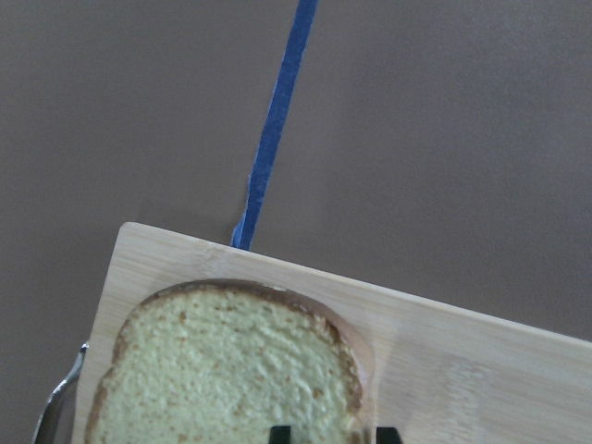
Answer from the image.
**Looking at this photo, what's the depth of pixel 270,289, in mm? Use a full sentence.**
The depth of pixel 270,289 is 164 mm.

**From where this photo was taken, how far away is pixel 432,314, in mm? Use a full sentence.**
Pixel 432,314 lies at roughly 165 mm from the camera.

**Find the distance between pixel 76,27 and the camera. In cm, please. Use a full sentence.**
The distance between the lens and pixel 76,27 is 24.4 cm.

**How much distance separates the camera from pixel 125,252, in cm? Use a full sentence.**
Relative to the camera, pixel 125,252 sits at a depth of 20.1 cm.

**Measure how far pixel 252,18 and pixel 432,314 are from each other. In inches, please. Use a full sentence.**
The estimated distance from pixel 432,314 to pixel 252,18 is 6.5 in.

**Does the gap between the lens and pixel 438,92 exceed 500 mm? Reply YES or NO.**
NO

